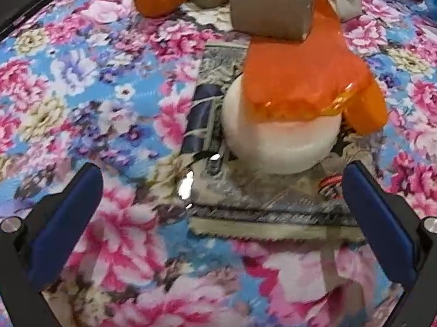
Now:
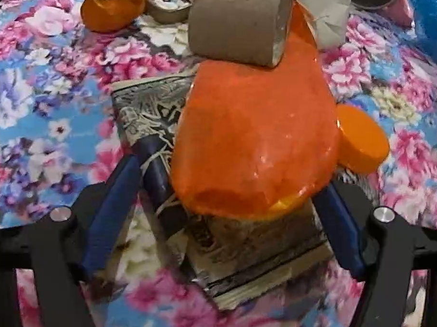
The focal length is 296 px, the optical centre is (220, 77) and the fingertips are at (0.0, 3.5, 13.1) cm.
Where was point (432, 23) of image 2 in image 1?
out of view
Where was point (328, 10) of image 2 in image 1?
out of view
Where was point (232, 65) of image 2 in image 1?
[269, 36]
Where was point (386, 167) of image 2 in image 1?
[406, 109]
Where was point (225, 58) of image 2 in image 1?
[261, 31]
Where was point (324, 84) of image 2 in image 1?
[346, 46]
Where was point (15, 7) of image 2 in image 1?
[69, 3]
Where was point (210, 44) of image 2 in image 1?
[249, 20]
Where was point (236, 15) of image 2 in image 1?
out of view
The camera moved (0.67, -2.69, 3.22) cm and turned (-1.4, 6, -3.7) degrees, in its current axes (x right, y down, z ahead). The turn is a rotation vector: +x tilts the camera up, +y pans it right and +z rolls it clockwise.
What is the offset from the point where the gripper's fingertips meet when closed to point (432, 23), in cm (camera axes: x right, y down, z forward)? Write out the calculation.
Match in image 1: out of view, so can't triangulate
Depth by eye ≈ 20.1 cm
Right of the camera ≈ 18.0 cm
Down from the camera ≈ -4.6 cm
From the fingertips = (right, down, depth) - fingertips = (18.0, -4.6, 20.1) - (0.0, 3.5, 13.1) = (18.0, -8.1, 7.0) cm
Would the fingertips close on that exact spot? no
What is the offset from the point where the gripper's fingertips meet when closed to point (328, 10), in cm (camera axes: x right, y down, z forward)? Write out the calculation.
Match in image 1: out of view, so can't triangulate
Depth by eye ≈ 20.9 cm
Right of the camera ≈ 8.1 cm
Down from the camera ≈ -5.1 cm
From the fingertips = (right, down, depth) - fingertips = (8.1, -5.1, 20.9) - (0.0, 3.5, 13.1) = (8.1, -8.6, 7.8) cm
Would the fingertips close on that exact spot? no
